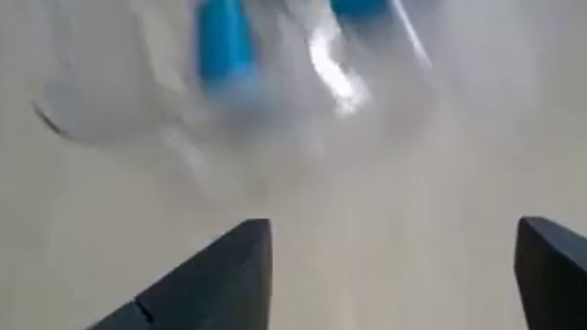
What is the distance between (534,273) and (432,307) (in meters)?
0.192

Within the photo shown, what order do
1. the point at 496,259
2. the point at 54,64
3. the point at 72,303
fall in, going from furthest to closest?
the point at 54,64 → the point at 72,303 → the point at 496,259

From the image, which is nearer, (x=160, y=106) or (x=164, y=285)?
(x=164, y=285)

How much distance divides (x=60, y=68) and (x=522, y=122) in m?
0.273

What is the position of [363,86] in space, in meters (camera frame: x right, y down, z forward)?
(0.037, -0.041, 0.337)

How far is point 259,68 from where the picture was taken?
361 mm

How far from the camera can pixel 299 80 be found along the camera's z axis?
0.351 metres

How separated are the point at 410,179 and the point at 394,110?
4.0cm

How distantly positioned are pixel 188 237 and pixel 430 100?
14.0cm

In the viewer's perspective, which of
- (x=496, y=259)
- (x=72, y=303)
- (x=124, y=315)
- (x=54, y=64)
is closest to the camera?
(x=124, y=315)

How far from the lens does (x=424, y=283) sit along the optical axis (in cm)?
28.6

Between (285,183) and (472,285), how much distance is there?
104 mm

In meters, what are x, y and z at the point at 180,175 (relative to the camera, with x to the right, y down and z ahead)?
(-0.058, 0.005, 0.347)

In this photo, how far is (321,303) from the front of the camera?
295 millimetres

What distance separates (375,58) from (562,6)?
101mm

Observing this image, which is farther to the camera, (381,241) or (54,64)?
(54,64)

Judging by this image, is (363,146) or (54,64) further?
(54,64)

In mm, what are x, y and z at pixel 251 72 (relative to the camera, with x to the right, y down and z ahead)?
(-20, -47, 330)

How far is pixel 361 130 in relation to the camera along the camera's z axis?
1.074 ft

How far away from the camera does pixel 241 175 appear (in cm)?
33.6

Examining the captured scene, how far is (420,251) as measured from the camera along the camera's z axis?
29.2 centimetres

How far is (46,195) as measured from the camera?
14.40 inches

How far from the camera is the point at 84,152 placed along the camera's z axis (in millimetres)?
371
